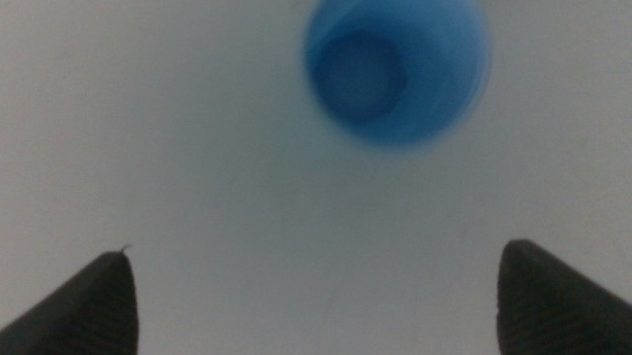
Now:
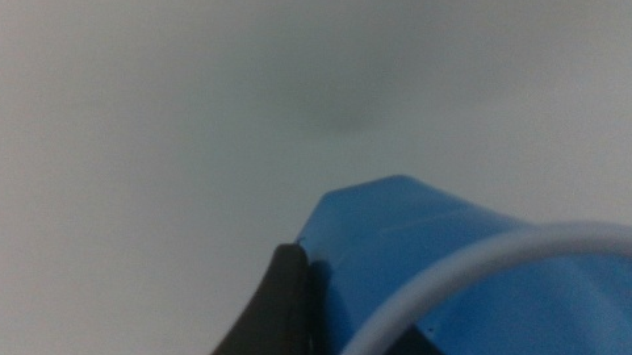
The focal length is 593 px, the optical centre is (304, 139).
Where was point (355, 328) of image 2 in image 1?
on the gripper
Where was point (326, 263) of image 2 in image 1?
on the gripper
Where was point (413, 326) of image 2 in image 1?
on the gripper
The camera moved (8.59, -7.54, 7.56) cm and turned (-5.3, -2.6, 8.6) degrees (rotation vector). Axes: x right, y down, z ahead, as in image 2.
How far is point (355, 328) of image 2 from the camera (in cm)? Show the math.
Match in image 1: it moves with the camera, so can't triangulate
Estimated depth ≈ 8.4 cm
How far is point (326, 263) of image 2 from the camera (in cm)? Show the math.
Match in image 1: it moves with the camera, so can't triangulate
Estimated depth ≈ 10.7 cm
